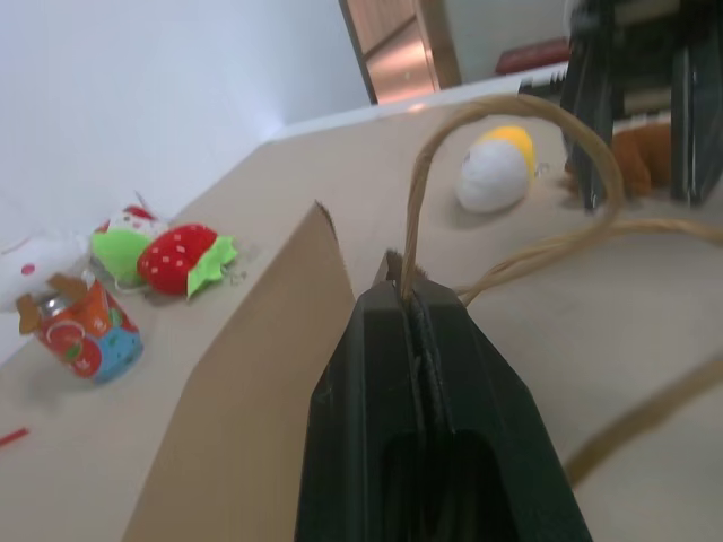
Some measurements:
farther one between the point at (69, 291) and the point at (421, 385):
The point at (69, 291)
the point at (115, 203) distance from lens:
22.8 inches
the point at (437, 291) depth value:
3.2 inches
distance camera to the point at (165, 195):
25.7 inches
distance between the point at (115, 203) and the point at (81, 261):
10.3 inches
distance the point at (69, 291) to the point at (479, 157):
13.5 inches
